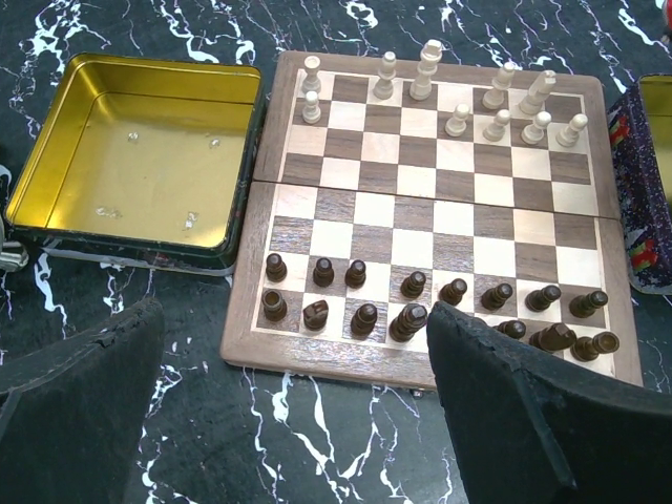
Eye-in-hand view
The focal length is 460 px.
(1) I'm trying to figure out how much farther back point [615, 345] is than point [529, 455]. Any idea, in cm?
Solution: Roughly 20.9 centimeters.
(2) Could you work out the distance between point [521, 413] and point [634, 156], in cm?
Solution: Roughly 35.9 centimeters.
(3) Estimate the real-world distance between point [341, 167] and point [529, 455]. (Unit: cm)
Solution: Roughly 30.7 centimeters.
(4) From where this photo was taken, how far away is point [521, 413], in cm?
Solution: Roughly 8.9 centimeters.
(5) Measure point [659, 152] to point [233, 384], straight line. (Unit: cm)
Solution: Roughly 40.9 centimeters.
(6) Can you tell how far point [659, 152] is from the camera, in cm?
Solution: Roughly 41.2 centimeters.
